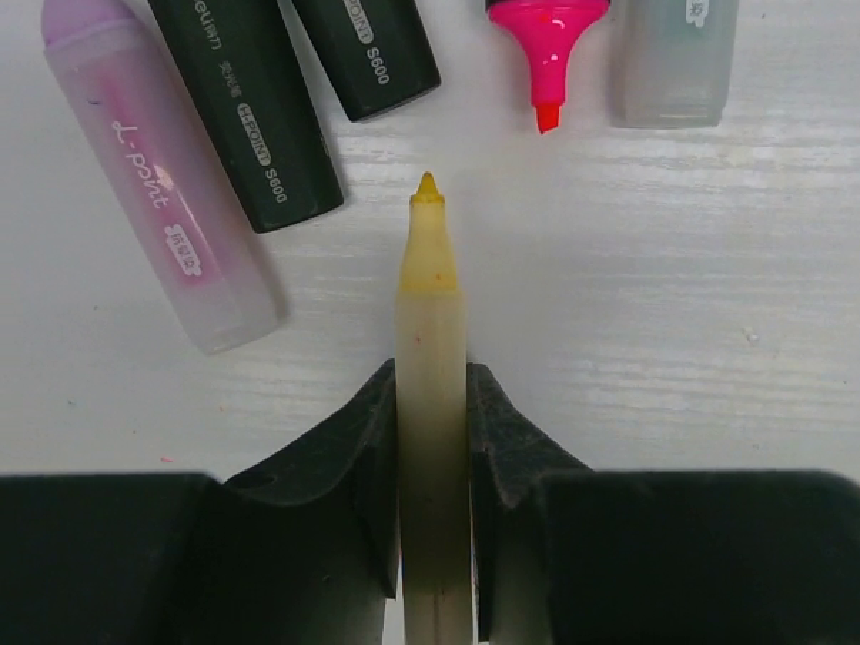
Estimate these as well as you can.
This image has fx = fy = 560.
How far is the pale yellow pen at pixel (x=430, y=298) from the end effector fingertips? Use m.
0.040
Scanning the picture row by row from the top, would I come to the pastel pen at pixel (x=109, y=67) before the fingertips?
yes
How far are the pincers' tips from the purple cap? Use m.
0.118
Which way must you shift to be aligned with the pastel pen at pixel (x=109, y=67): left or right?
left
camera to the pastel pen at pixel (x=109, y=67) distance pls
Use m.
0.125
